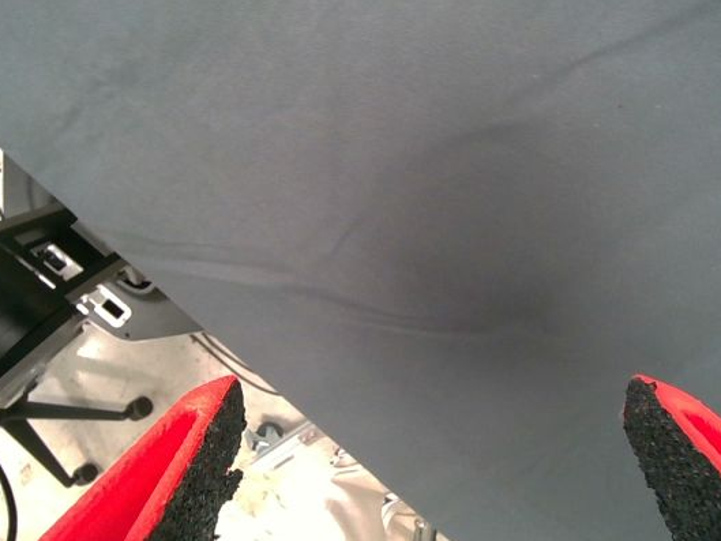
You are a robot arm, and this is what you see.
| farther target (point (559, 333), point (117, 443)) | point (117, 443) |
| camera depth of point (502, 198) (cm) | 21.5 |
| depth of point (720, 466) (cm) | 6.9 |
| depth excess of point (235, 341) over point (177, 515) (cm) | 20.1 |
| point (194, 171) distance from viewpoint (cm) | 23.3 |
